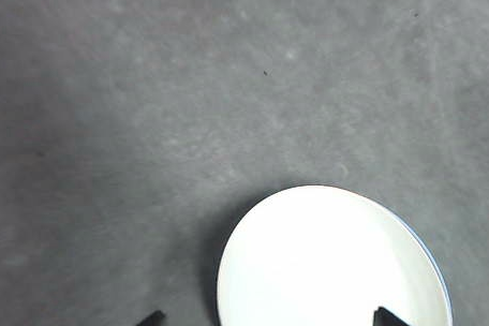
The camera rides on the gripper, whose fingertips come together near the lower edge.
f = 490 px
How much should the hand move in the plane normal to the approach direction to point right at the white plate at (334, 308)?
5.2 centimeters right, then 15.4 centimeters down
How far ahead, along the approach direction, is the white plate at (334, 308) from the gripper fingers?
25.1 centimeters
